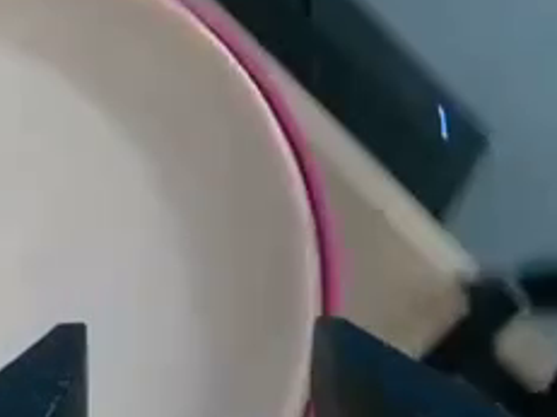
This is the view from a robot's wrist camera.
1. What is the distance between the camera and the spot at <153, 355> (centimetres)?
Approximately 19.6 centimetres.
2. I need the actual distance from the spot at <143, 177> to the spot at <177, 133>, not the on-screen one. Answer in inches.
0.6 inches or so.
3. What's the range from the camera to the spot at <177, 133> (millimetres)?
Close to 194 millimetres.
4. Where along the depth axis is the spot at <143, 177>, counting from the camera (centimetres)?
19.9 centimetres from the camera.
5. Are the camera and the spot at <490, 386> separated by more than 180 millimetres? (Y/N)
Y
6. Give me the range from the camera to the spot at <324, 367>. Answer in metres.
It's 0.100 metres away.
